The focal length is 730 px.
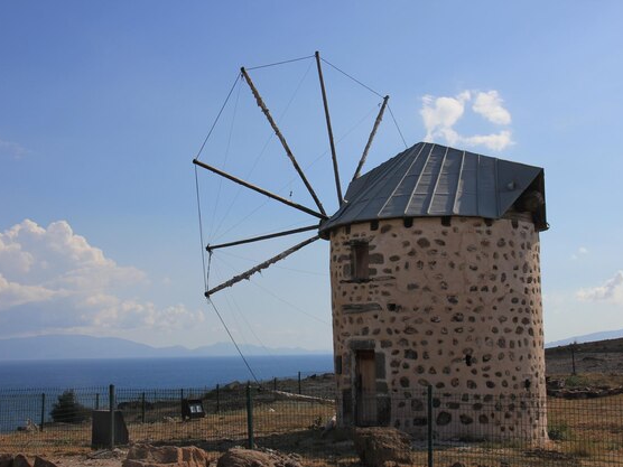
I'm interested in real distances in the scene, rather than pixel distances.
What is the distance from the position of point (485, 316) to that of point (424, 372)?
1.88 meters

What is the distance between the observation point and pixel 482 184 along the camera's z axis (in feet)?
58.4

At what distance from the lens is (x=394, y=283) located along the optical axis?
16.7 metres

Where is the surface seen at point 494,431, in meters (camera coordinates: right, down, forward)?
(4.07, 4.40, 16.02)

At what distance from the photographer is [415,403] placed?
16.1m

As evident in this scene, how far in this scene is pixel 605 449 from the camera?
48.3 ft

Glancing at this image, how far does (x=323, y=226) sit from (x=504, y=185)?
478 cm

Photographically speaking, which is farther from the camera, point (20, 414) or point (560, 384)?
point (20, 414)

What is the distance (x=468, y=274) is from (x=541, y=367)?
3.10 m

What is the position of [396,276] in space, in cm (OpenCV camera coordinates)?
(195, 98, 1672)

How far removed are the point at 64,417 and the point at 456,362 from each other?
66.0 ft

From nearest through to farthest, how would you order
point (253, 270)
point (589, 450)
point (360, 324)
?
1. point (589, 450)
2. point (360, 324)
3. point (253, 270)

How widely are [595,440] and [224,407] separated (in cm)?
1730

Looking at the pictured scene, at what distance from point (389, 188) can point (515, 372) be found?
5441mm

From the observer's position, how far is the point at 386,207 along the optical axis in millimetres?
17329

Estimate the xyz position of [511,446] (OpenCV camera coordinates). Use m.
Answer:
(4.26, 4.53, 15.37)

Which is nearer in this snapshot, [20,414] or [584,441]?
[584,441]

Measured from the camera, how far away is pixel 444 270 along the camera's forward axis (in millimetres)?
16400

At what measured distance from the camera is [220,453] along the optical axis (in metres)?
15.1

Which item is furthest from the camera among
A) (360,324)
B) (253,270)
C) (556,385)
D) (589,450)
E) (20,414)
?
(20,414)

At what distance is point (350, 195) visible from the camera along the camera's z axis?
837 inches

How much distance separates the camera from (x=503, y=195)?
17.2m

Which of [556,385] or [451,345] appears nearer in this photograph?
[451,345]
